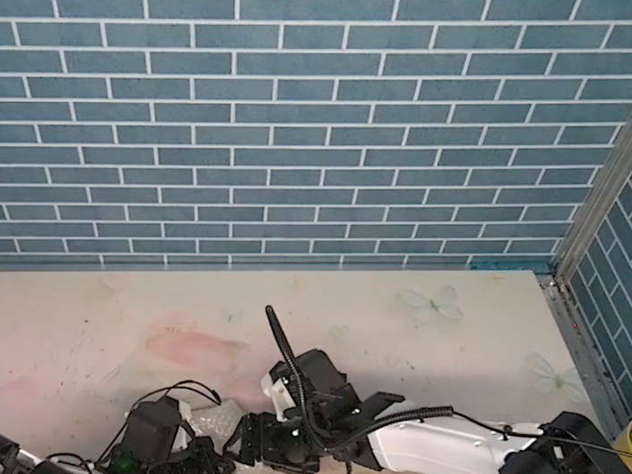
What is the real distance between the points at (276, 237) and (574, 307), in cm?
58.3
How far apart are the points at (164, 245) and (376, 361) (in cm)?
44.6
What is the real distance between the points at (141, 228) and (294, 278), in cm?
29.7
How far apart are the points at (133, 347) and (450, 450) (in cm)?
63.9
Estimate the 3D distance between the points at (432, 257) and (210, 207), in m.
0.44
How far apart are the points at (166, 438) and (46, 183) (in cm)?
56.0
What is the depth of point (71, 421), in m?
1.02
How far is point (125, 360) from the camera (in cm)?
109.9
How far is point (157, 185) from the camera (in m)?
1.13
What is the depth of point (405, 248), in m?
1.24
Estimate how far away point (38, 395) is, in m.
1.06
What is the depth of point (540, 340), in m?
1.15
